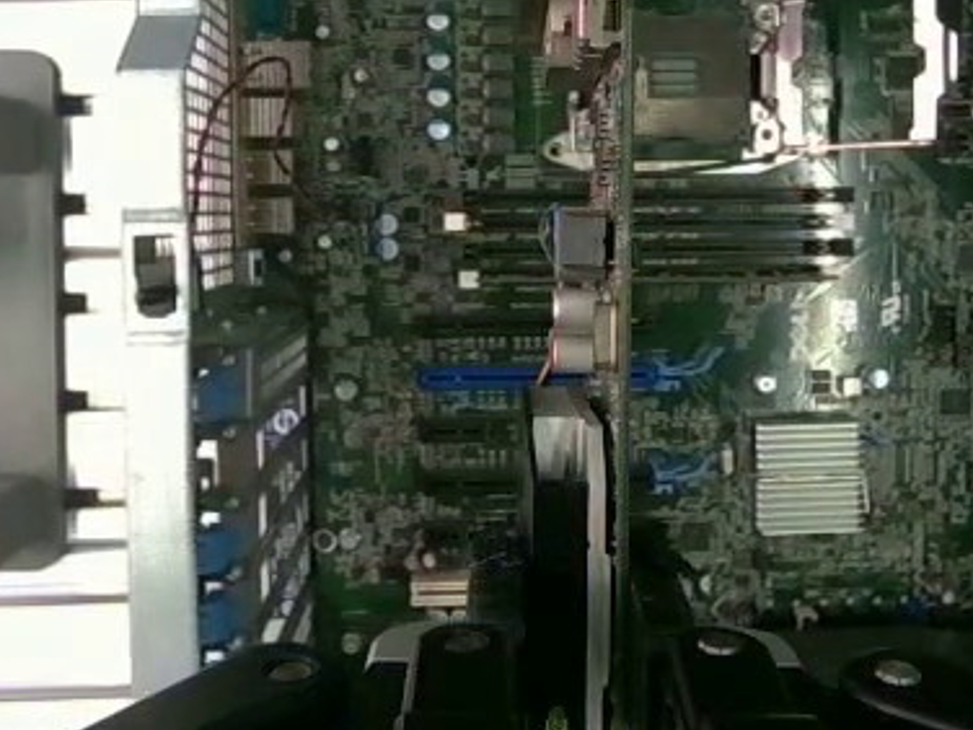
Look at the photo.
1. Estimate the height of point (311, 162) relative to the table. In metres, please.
~0.022 metres
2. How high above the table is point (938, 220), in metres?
~0.016 metres
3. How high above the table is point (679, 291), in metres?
~0.017 metres
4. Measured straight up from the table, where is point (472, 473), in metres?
~0.017 metres
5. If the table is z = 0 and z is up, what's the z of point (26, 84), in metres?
~0.000 metres
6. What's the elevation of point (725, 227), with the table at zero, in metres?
~0.018 metres
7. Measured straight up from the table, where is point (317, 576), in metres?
~0.016 metres
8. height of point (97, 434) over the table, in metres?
~0.000 metres
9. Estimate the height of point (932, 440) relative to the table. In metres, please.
~0.015 metres
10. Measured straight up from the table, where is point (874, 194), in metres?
~0.017 metres
